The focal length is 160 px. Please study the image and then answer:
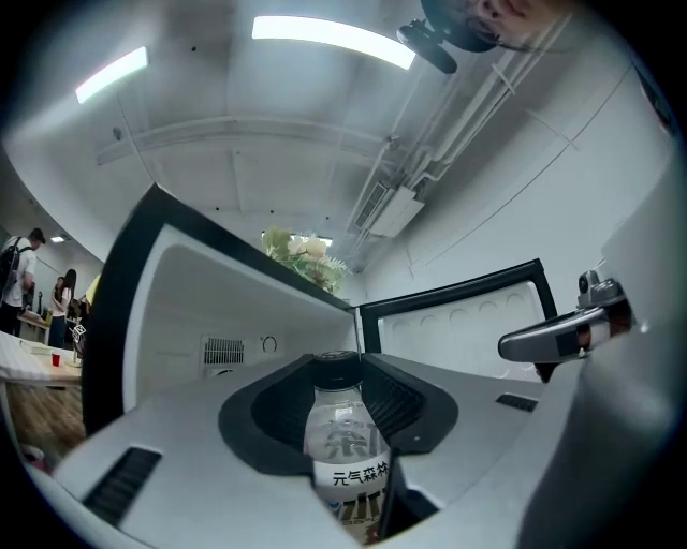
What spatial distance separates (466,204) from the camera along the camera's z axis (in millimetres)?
1697

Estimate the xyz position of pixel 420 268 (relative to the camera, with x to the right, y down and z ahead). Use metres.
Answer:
(1.291, -0.105, 2.560)

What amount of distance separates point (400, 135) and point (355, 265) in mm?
3382

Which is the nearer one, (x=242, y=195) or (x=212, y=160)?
(x=212, y=160)

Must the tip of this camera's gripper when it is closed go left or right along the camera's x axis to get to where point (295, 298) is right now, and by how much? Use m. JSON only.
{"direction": "left", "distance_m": 0.065}

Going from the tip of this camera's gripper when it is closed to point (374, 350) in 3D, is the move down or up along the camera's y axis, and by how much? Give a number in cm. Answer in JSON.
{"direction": "down", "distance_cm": 10.7}

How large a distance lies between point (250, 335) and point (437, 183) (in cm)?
294.8

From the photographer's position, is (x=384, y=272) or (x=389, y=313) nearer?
(x=389, y=313)

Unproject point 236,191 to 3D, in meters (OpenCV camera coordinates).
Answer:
(-1.833, -1.444, 2.318)

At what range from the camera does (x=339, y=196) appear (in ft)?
9.073

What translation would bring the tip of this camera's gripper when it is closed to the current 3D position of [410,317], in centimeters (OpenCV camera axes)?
(13.3, 3.7, 20.8)

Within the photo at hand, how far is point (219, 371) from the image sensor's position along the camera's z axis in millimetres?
227

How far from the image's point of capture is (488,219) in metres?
1.425

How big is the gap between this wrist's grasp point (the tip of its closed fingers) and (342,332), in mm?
270

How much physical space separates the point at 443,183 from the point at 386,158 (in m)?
0.940

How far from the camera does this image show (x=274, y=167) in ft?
6.857

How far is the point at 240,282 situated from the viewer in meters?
0.131

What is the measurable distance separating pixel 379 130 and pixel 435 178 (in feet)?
3.221

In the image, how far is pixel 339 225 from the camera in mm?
3459

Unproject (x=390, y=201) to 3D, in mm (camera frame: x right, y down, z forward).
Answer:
(678, -1068, 2168)

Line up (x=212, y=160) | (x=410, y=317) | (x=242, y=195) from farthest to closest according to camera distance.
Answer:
(x=242, y=195) > (x=212, y=160) > (x=410, y=317)

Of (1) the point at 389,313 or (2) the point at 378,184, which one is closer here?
(1) the point at 389,313

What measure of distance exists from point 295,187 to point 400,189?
5.543 ft

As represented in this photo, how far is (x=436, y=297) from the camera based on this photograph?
11.71 inches

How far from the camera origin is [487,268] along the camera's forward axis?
1.468 meters

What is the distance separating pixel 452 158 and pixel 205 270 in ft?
7.371

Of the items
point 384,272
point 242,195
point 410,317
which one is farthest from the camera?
point 384,272
